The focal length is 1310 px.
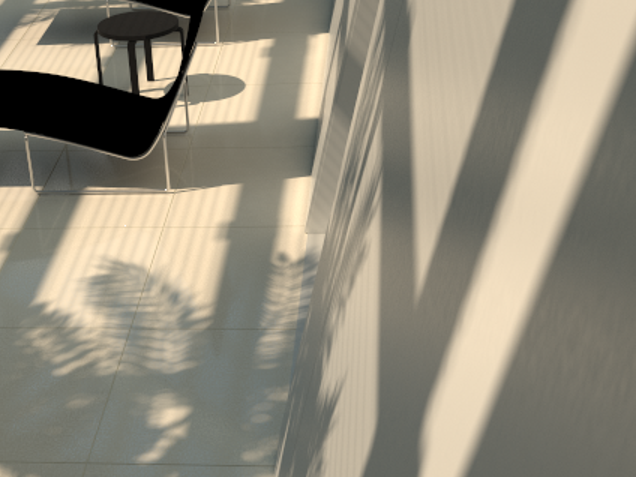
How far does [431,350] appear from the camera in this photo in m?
1.84

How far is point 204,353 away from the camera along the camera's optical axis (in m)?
6.21

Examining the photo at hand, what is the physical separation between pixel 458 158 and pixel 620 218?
95cm

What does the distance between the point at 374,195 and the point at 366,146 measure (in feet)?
2.06

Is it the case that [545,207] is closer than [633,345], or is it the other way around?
[633,345]

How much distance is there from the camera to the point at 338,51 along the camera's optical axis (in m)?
7.68

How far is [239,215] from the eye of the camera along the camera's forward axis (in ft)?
24.8

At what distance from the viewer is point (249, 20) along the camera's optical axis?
10781mm

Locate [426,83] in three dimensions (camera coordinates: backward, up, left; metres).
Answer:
(-2.64, 0.29, -0.21)

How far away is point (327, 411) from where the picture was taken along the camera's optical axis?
3334 millimetres

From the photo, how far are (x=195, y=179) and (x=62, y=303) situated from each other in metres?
1.62

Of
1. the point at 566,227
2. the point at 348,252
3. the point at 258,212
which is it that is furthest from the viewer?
the point at 258,212

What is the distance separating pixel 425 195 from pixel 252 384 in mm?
3776

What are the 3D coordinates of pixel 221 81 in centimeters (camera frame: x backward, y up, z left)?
(-954, 110, 70)

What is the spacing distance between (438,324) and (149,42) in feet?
26.0

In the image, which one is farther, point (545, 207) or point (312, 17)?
point (312, 17)

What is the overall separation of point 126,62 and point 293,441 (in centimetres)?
601

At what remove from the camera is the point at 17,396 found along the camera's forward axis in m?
5.90

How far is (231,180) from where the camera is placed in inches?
315

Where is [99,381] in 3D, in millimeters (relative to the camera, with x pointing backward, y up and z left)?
(-6004, -661, 1014)

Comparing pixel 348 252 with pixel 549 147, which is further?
pixel 348 252

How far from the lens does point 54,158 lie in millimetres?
8396

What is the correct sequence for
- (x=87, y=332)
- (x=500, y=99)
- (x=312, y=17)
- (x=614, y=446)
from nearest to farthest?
1. (x=614, y=446)
2. (x=500, y=99)
3. (x=87, y=332)
4. (x=312, y=17)
